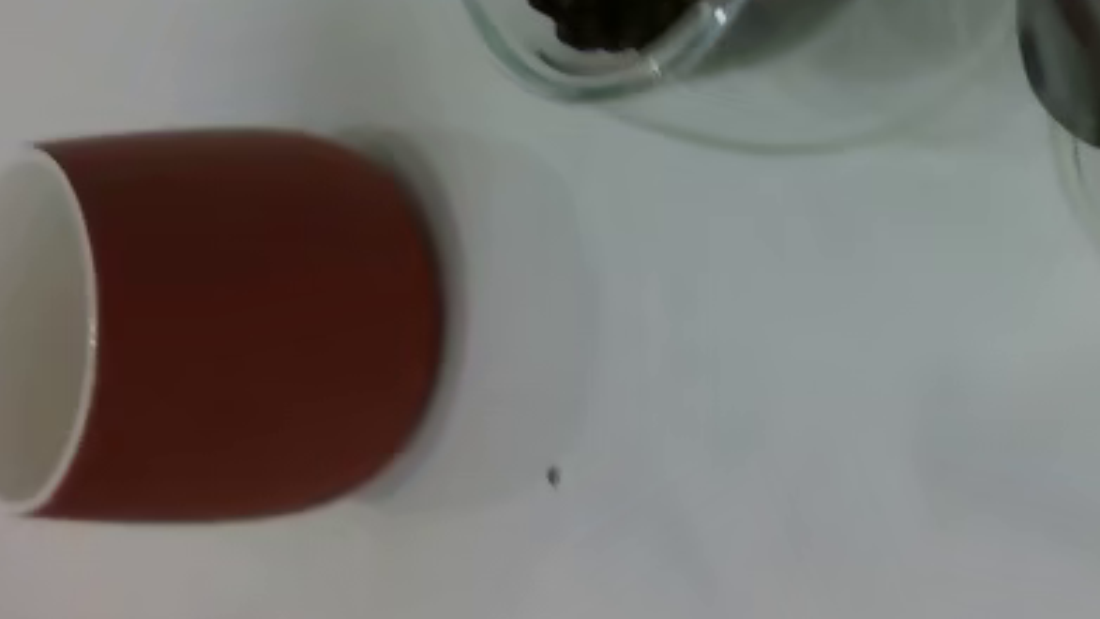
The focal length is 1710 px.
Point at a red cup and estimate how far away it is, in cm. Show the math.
Pixel: (201, 313)
Endpoints: (198, 133), (198, 519)
Size in the image = 519 - 133 = 386 px
Real size ≈ 8.7 cm
Depth = focal length · real size / size in the image = 1710 · 8.7 / 386 = 38.5 cm
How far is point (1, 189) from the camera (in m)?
0.398
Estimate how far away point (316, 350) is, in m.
0.385
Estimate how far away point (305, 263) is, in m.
0.388
